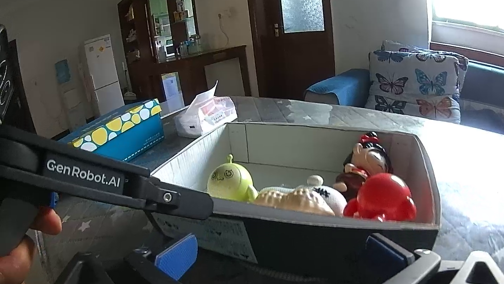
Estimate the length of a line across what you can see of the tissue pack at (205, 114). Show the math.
Physical span ≈ 14.1 cm
Edges: (177, 134), (230, 97)
Apparent span = sqrt((230 - 177)^2 + (134 - 97)^2) = 65 px
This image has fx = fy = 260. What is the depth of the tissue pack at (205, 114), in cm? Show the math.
Depth = focal length * physical span / apparent span = 260 * 14.1 / 65 = 56.4 cm
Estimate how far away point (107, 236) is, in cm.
26.9
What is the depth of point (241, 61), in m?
2.419
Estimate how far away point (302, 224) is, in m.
0.179
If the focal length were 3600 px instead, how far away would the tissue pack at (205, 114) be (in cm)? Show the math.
Depth = focal length * physical span / apparent span = 3600 * 14.1 / 65 = 780.9 cm
